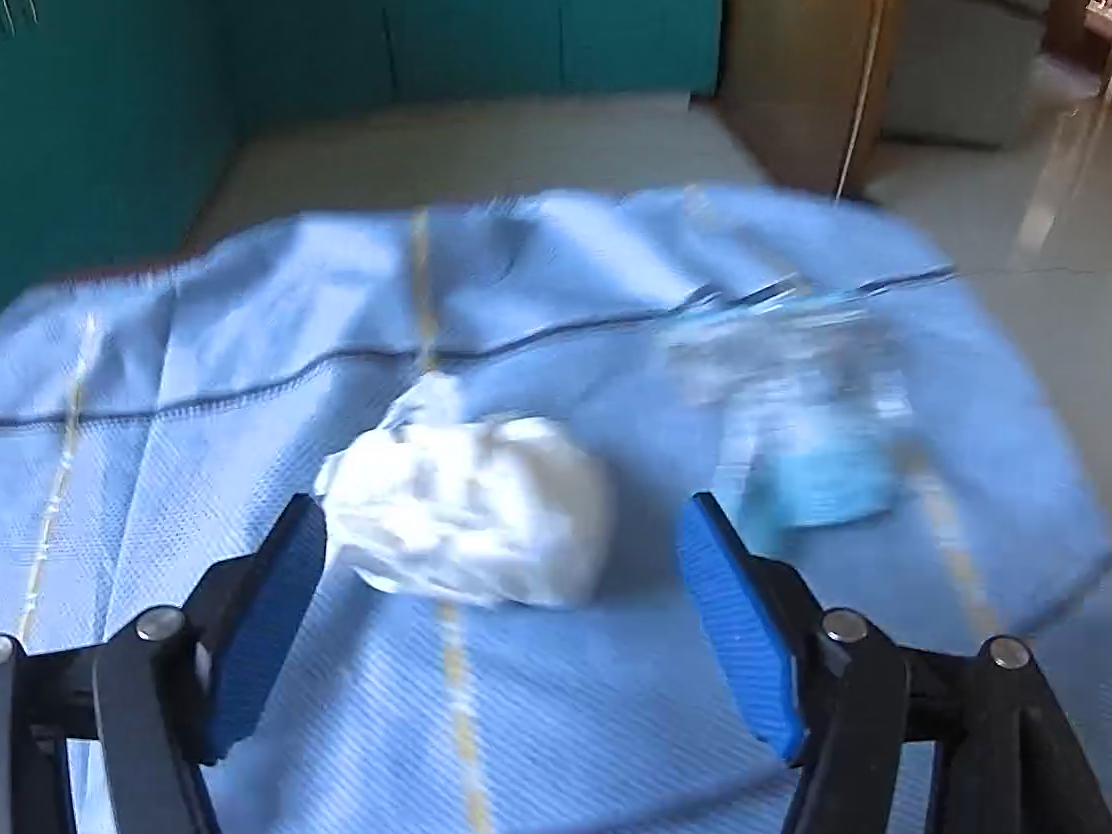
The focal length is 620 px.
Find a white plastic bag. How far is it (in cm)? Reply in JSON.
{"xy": [437, 505], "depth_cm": 13.6}
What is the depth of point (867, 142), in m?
0.957
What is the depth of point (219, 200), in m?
1.326
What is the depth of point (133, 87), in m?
0.919
